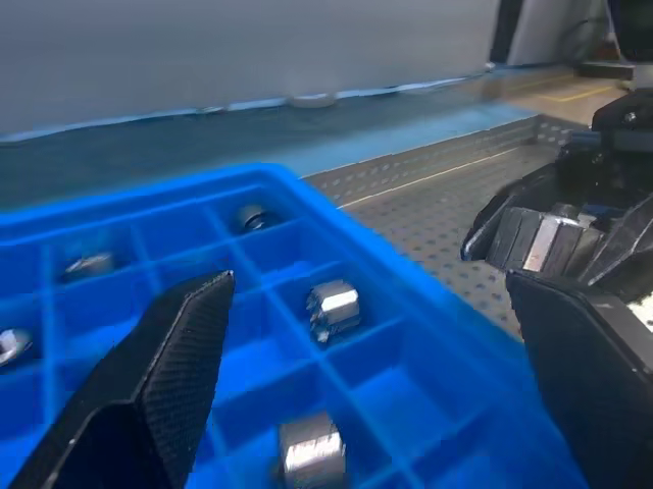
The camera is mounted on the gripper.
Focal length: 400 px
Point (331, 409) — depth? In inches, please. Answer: 6.9 inches
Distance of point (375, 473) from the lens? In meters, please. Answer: 0.151 meters
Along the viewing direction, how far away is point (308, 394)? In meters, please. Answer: 0.180 meters
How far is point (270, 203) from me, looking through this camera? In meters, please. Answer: 0.310 meters
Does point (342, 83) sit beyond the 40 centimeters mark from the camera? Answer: Yes
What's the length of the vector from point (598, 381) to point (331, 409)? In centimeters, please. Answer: 12.6 centimeters
